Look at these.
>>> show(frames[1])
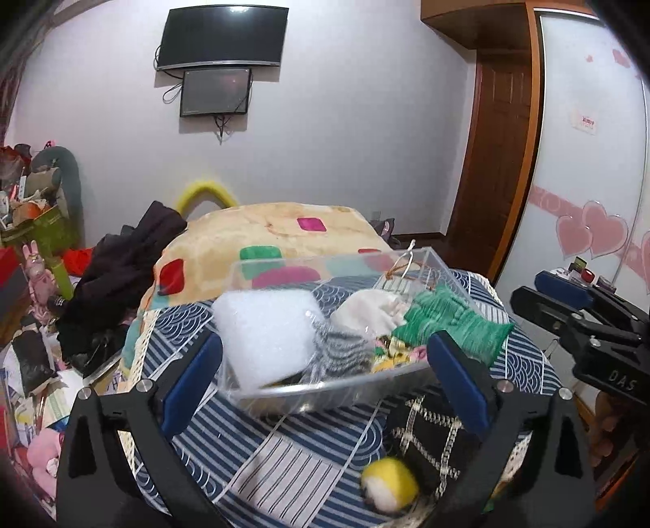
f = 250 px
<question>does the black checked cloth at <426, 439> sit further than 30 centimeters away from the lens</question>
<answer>No</answer>
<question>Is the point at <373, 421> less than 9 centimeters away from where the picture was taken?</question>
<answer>No</answer>
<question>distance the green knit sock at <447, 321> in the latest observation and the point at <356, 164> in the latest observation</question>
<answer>164.0 centimeters</answer>
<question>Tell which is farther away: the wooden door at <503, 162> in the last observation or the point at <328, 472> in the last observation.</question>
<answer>The wooden door at <503, 162> in the last observation</answer>
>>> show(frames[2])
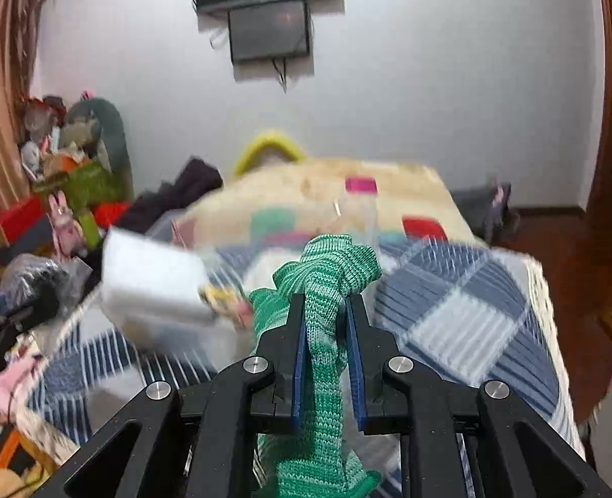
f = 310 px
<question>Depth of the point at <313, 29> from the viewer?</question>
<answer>126.5 centimeters</answer>
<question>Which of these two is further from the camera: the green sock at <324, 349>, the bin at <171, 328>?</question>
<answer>The bin</answer>
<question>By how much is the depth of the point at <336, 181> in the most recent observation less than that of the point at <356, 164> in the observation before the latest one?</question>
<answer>82.2 centimeters</answer>
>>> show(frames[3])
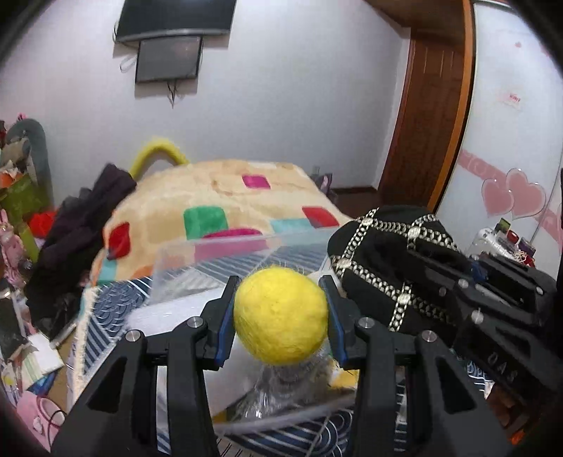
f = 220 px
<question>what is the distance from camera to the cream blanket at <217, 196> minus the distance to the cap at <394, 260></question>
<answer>44.3 centimeters</answer>
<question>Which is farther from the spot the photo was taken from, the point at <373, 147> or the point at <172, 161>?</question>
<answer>The point at <373, 147></answer>
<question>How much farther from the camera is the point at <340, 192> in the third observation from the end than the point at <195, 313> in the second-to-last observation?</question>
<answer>148.1 centimeters</answer>
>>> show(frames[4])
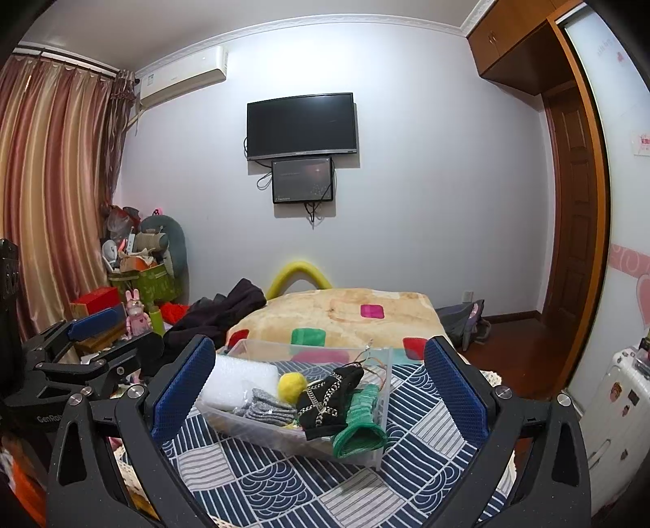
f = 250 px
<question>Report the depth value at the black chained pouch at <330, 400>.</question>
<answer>23.5 centimeters</answer>
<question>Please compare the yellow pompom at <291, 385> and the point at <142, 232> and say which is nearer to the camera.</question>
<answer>The yellow pompom at <291, 385></answer>
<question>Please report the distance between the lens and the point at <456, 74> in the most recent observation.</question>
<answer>124.3 centimeters</answer>
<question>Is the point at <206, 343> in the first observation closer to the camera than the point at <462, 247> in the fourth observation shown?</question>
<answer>Yes</answer>
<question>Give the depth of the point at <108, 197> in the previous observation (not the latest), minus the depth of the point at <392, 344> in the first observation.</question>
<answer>29.9 centimeters</answer>
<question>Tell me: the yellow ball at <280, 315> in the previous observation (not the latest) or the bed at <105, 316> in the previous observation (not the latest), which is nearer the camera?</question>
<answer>The yellow ball</answer>
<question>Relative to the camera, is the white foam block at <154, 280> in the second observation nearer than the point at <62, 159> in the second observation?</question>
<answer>Yes</answer>
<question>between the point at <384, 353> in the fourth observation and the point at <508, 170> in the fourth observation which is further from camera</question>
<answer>The point at <508, 170> in the fourth observation</answer>
